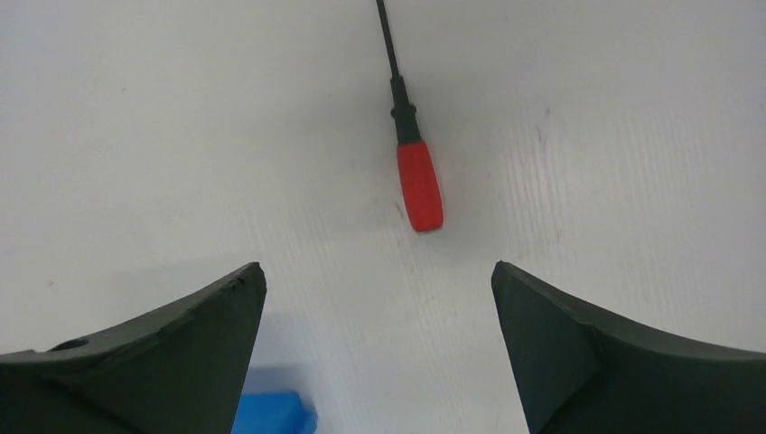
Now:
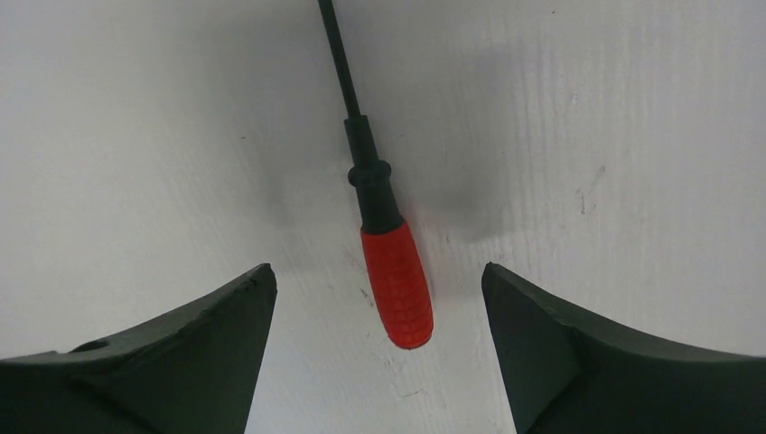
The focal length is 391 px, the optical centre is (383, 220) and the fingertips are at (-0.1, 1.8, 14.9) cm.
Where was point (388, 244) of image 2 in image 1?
[413, 152]
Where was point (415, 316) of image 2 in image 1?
[430, 206]
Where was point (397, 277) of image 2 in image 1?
[419, 174]
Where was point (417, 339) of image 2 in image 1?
[432, 223]
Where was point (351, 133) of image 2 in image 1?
[393, 87]
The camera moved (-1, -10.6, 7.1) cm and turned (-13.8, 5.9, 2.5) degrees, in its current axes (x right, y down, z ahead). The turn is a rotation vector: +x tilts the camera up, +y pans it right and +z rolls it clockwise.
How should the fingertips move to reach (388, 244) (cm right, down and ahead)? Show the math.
In image 1: (413, 152)
Lens distortion: small
Without the rotation = (413, 152) rotated by (13.8, -5.9, -2.5) degrees = (368, 48)
Shift in y = 48 - 244 = -196 px
Pixels from centre = 48 - 220 = -172 px
Depth = (focal length · move down - pixels from centre · move ahead) / shift = (391 · (-10.6) - (-172) · 7.1) / (-196) = (-4144.6 - (-1221.2)) / (-196) = -2923.4 / (-196) = 14.9 cm
Right of the camera = (x - centre x) · depth / focal length = (388 - 383) · 14.9 / 391 = 0.2 cm
Down from the camera = (y - centre y) · depth / focal length = (244 - 220) · 14.9 / 391 = 0.9 cm
From the fingertips = (right, down, depth) - fingertips = (0.2, 0.9, 14.9) - (-0.1, 1.8, 14.9) = (0.3, -0.9, 0.0) cm
Would the fingertips close on that exact spot? maybe
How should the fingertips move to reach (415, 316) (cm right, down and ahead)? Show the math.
In image 1: (430, 206)
Lens distortion: small
Without the rotation = (430, 206) rotated by (13.8, -5.9, -2.5) degrees = (388, 108)
Shift in y = 108 - 316 = -208 px
Pixels from centre = 108 - 220 = -112 px
Depth = (focal length · move down - pixels from centre · move ahead) / shift = (391 · (-10.6) - (-112) · 7.1) / (-208) = (-4144.6 - (-795.2)) / (-208) = -3349.4 / (-208) = 16.1 cm
Right of the camera = (x - centre x) · depth / focal length = (415 - 383) · 16.1 / 391 = 1.3 cm
Down from the camera = (y - centre y) · depth / focal length = (316 - 220) · 16.1 / 391 = 4.0 cm
From the fingertips = (right, down, depth) - fingertips = (1.3, 4.0, 16.1) - (-0.1, 1.8, 14.9) = (1.4, 2.2, 1.2) cm
Would the fingertips close on that exact spot? no
